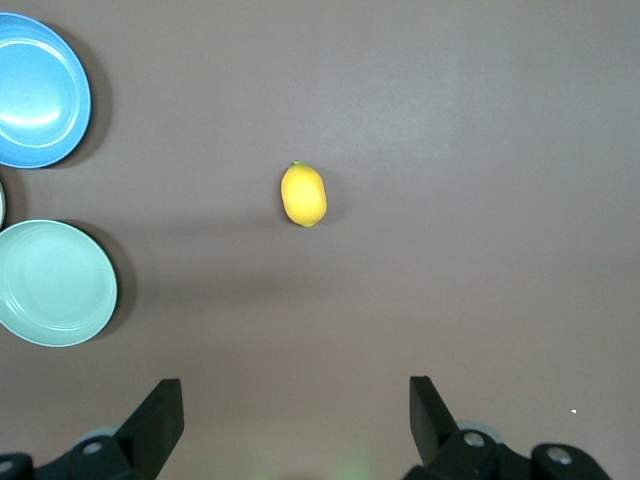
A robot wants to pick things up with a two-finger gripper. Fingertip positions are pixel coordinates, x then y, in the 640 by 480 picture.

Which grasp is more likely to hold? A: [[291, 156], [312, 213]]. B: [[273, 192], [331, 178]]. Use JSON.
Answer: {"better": "B", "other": "finger_hits_object"}

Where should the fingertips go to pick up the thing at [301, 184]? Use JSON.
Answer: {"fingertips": [[276, 199], [331, 188]]}

